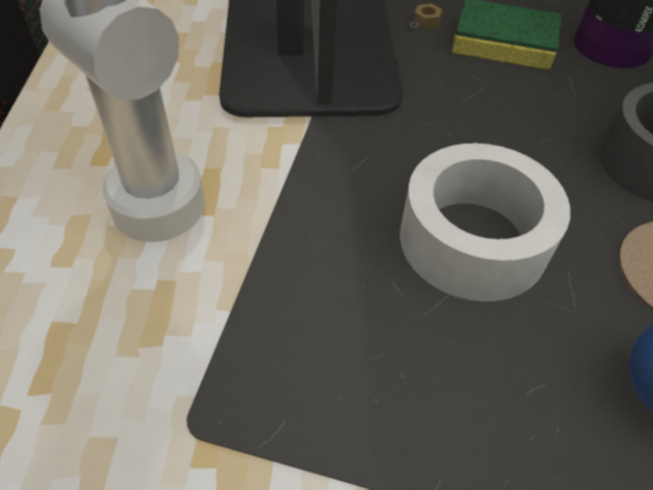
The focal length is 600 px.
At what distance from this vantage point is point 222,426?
0.360 metres

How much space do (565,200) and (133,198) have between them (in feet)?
1.004

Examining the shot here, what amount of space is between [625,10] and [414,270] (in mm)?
334

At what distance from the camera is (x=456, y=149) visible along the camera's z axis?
449 millimetres

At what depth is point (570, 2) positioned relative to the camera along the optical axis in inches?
26.54

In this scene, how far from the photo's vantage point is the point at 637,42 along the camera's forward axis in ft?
1.892

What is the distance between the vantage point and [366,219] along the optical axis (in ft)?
1.531

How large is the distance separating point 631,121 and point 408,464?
31.7 cm

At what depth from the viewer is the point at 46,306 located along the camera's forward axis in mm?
411

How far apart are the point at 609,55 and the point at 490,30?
0.388ft

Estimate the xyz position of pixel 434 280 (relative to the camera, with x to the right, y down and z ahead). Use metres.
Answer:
(0.076, 0.025, 0.425)

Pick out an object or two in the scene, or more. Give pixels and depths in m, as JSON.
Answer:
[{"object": "nut", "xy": [428, 16], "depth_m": 0.625}, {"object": "sponge", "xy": [507, 34], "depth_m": 0.585}]

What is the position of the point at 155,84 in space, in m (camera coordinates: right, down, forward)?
(-0.103, -0.097, 0.356)

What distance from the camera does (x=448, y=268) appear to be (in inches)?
16.03

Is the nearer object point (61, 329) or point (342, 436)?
point (342, 436)

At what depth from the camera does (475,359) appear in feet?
1.294
